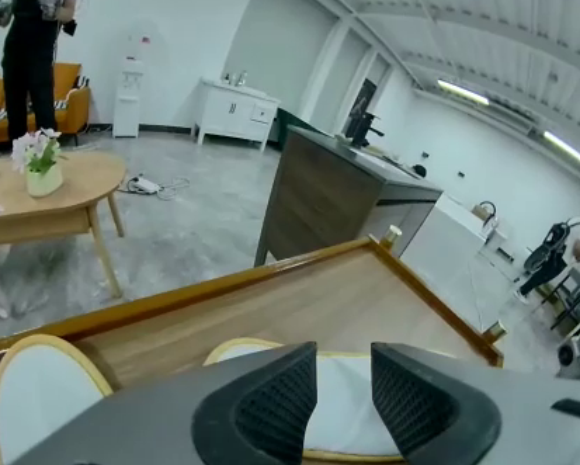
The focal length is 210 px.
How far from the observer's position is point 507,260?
3.201 metres

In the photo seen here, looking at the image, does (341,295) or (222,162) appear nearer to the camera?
(341,295)

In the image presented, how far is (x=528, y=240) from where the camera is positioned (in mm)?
2935

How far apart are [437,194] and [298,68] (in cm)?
333.4

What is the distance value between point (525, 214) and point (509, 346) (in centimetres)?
405.0

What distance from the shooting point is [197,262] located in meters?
1.109

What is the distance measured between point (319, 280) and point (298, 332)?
0.247 ft

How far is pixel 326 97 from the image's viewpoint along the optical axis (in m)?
3.678

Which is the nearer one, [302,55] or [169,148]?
[169,148]

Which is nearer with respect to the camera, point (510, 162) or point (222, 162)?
point (222, 162)

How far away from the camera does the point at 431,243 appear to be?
160.4 cm

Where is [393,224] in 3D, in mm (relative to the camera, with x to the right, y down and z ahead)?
(409, -37, 778)

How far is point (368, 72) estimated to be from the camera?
3592 millimetres

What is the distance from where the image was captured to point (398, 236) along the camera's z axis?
322 millimetres

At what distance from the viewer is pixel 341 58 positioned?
324.5 cm

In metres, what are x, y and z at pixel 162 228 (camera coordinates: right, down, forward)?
(-0.756, -0.030, 1.228)

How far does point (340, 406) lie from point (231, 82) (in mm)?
3438
